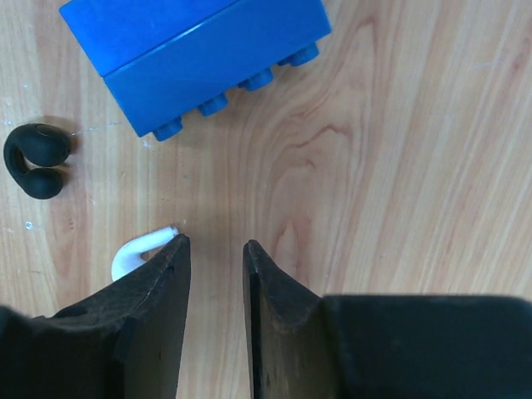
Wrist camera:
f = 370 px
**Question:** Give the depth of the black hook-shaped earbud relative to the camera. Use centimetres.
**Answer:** 12.0 cm

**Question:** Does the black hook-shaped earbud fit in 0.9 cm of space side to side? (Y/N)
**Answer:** N

